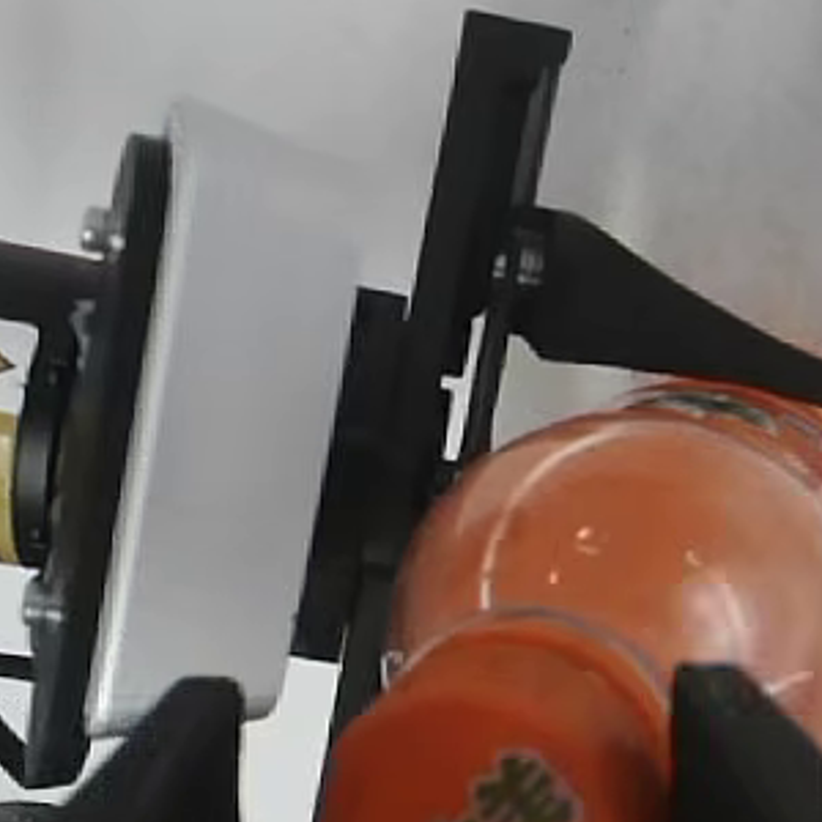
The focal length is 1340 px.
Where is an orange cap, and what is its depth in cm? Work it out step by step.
Position in the image: (497, 793)
Opposite edges: (324, 816), (664, 816)
Size in the image = 664 − 324 = 340 px
Real size ≈ 2.9 cm
Depth = focal length × real size / size in the image = 1340 × 2.9 / 340 = 11.4 cm
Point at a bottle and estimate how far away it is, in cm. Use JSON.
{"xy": [691, 524], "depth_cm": 14.6}
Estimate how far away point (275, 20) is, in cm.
35.2
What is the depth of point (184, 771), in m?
0.098
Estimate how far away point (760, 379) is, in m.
0.232
